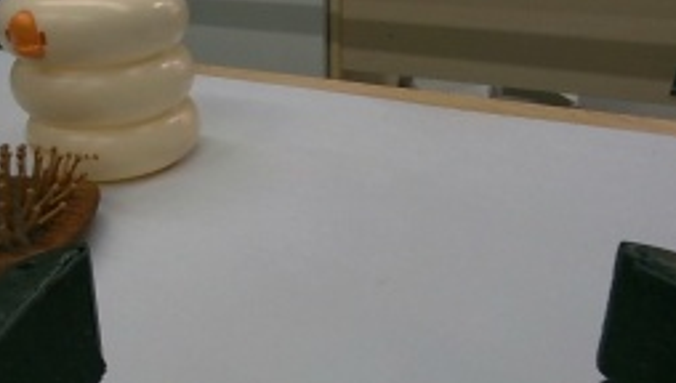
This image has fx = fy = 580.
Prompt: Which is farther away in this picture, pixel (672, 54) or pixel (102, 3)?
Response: pixel (672, 54)

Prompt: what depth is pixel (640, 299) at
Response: 9.3 cm

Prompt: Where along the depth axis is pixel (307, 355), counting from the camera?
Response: 20.3 cm

